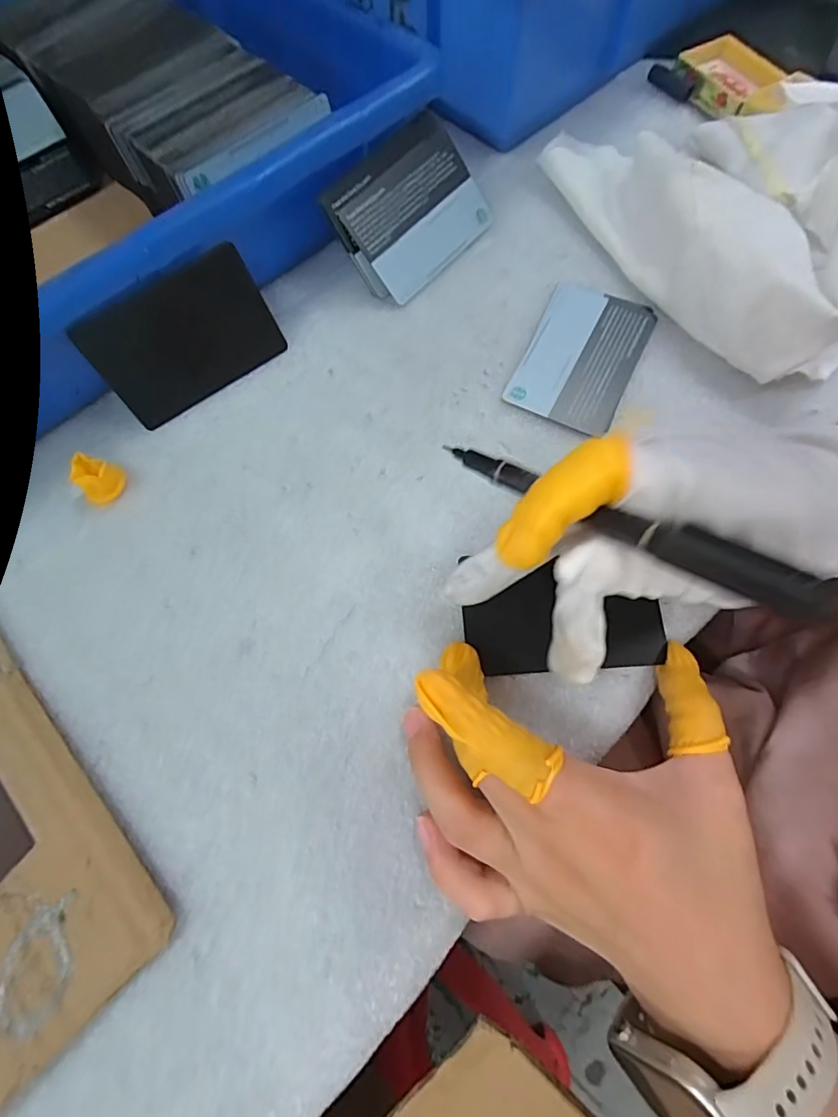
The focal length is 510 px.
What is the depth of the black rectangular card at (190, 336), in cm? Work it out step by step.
Edge pixels: (105, 383), (259, 290)
Physical size ≈ 8.9 cm
Apparent size = √((259 − 105)² + (383 − 290)²) = 180 px
Distance = focal length × physical size / apparent size = 510 × 8.9 / 180 = 25.2 cm
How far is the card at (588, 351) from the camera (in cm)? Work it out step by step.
Edge pixels: (607, 294), (551, 421)
Physical size ≈ 7.3 cm
Apparent size = √((607 − 551)² + (421 − 294)²) = 139 px
Distance = focal length × physical size / apparent size = 510 × 7.3 / 139 = 26.8 cm
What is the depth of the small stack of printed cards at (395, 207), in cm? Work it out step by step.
Edge pixels: (350, 257), (465, 165)
Physical size ≈ 8.1 cm
Apparent size = √((465 − 350)² + (257 − 165)²) = 147 px
Distance = focal length × physical size / apparent size = 510 × 8.1 / 147 = 28.1 cm
